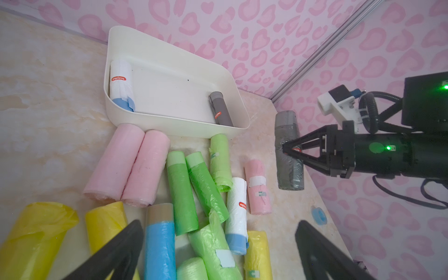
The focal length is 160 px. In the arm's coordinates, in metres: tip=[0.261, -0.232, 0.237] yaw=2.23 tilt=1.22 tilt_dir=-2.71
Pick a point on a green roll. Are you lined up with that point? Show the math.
Green roll: pixel (209, 195)
Where the gripper would land, going straight down: (147, 255)
Gap right in the image ≈ 0.093 m
Gap up in the image ≈ 0.097 m
Image right, in the arm's axes = (cos(yaw), sin(yaw)) = (cos(2.23), sin(2.23)) = (-0.612, 0.790)
Image up, in the arm's axes = (-sin(yaw), cos(yaw)) = (-0.790, -0.612)
Move = gap right × image right + gap up × image up = 0.093 × (-0.612, 0.790) + 0.097 × (-0.790, -0.612) = (-0.134, 0.014) m
New position = tip + move = (0.261, -0.232) + (-0.134, 0.014) = (0.127, -0.218) m
Length of the move = √((-0.134)² + 0.014²) = 0.135 m
Lined up (within 0.02 m)? 0.135 ≥ 0.02, so no
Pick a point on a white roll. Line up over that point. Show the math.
White roll: pixel (237, 236)
Where the gripper would land, going straight down: (147, 255)
Gap right in the image ≈ 0.154 m
Gap up in the image ≈ 0.034 m
Image right, in the arm's axes = (cos(yaw), sin(yaw)) = (cos(2.23), sin(2.23)) = (-0.612, 0.790)
Image up, in the arm's axes = (-sin(yaw), cos(yaw)) = (-0.790, -0.612)
Move = gap right × image right + gap up × image up = 0.154 × (-0.612, 0.790) + 0.034 × (-0.790, -0.612) = (-0.121, 0.101) m
New position = tip + move = (0.261, -0.232) + (-0.121, 0.101) = (0.140, -0.131) m
Length of the move = √((-0.121)² + 0.101²) = 0.158 m
Lined up to begin with (within 0.02 m)? 0.158 ≥ 0.02, so no
